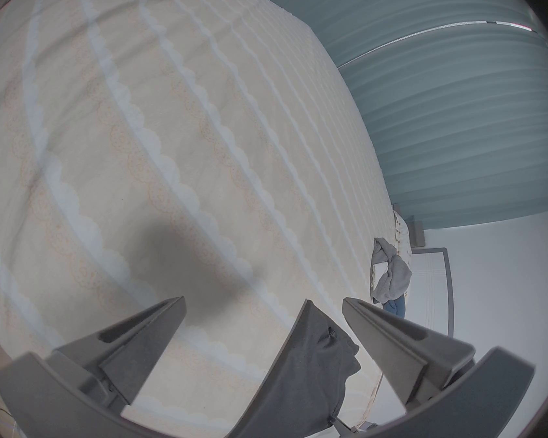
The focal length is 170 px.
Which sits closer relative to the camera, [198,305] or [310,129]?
[198,305]

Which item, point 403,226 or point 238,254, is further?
point 403,226

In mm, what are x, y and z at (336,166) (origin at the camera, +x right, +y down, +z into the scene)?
(150, -125, 382)

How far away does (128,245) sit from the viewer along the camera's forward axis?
0.092 meters

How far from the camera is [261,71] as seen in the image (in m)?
0.227

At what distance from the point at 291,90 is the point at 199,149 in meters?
0.261

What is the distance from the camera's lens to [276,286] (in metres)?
0.193

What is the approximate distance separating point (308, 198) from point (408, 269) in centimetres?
54.0

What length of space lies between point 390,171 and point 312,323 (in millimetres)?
1561

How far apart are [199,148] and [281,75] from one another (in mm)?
268

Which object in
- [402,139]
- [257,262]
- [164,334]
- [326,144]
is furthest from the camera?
[402,139]

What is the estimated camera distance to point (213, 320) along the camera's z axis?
5.14 inches

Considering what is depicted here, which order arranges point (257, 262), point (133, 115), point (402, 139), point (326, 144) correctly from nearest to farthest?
point (133, 115) → point (257, 262) → point (326, 144) → point (402, 139)

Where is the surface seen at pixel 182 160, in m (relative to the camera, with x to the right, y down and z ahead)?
(-0.079, -0.051, 0.130)

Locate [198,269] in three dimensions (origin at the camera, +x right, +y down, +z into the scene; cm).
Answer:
(-6.2, 4.2, 13.0)

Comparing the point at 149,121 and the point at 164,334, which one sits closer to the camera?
the point at 164,334

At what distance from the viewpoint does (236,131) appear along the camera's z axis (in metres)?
0.178

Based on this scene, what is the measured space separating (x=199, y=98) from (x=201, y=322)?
0.719 feet

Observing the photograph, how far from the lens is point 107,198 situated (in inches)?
3.30

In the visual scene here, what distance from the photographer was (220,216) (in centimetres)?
15.2

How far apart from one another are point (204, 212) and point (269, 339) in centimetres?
16.4

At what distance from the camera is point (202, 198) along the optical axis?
14.1 centimetres

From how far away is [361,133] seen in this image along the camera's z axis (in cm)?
76.7
